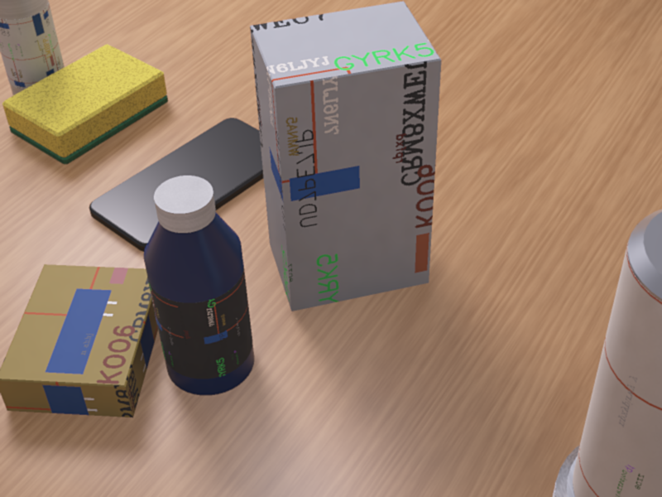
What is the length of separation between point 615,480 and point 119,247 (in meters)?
0.408

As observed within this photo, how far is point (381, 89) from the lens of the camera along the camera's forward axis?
1.757ft

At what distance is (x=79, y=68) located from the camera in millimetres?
789

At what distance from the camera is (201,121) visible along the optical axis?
782mm

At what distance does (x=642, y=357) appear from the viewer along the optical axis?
12.59 inches

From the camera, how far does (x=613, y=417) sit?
34.7 cm

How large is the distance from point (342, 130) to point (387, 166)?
0.132 ft

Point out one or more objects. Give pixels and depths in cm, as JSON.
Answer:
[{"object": "sponge", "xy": [85, 103], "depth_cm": 75.4}, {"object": "phone", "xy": [201, 156], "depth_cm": 73.6}]

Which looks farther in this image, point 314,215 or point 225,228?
point 314,215

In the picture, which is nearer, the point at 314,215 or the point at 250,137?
the point at 314,215

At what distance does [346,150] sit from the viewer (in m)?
0.557

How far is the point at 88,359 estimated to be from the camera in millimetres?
569

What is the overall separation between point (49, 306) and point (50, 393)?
0.060 m

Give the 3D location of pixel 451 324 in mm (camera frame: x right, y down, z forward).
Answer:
(74, 46, 620)

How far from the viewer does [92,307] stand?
59.9 centimetres

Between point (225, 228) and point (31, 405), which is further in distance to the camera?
point (31, 405)

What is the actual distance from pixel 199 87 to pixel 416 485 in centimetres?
40.7

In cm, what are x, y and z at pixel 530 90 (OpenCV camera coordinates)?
(15.8, -12.5, 80.1)
